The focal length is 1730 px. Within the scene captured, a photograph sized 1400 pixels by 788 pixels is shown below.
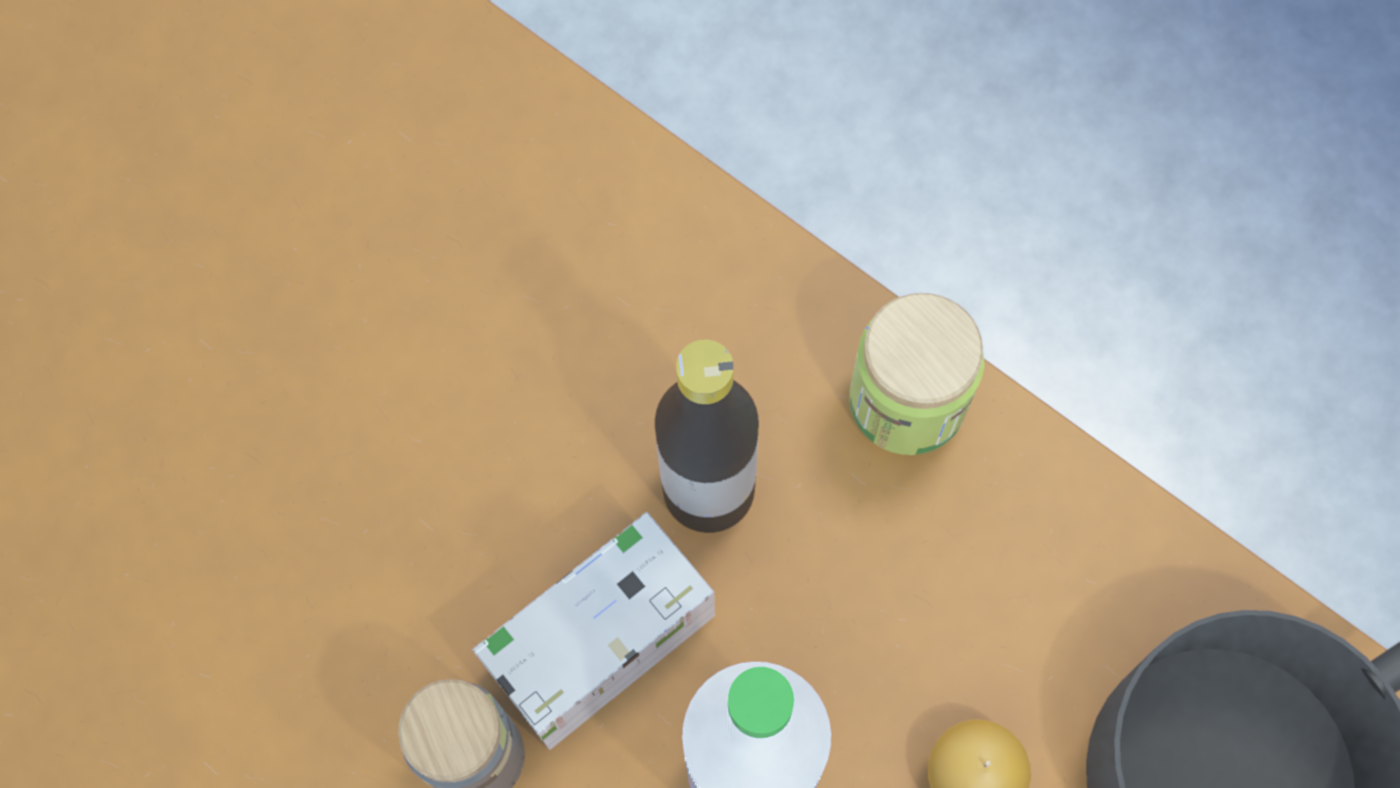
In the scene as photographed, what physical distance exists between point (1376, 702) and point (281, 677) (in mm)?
659

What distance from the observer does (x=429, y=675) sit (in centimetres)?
108.7

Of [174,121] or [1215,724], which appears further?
[174,121]

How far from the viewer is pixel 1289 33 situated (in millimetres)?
2214

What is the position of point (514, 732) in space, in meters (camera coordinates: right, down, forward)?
(-0.109, 0.199, 1.019)

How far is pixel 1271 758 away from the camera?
3.476 feet

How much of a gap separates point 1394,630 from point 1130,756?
3.420 feet

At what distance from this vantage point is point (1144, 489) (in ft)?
3.676

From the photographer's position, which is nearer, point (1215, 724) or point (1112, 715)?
point (1112, 715)

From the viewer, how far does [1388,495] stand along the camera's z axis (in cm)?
201.3

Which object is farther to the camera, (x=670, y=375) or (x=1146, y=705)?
(x=670, y=375)

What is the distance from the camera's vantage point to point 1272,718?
1.067m

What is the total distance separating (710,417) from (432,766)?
0.802 ft

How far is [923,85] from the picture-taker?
2.197 m

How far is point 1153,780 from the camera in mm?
1056

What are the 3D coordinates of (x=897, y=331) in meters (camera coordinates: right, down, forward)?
(0.119, -0.038, 1.048)

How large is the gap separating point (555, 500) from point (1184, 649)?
1.334 feet
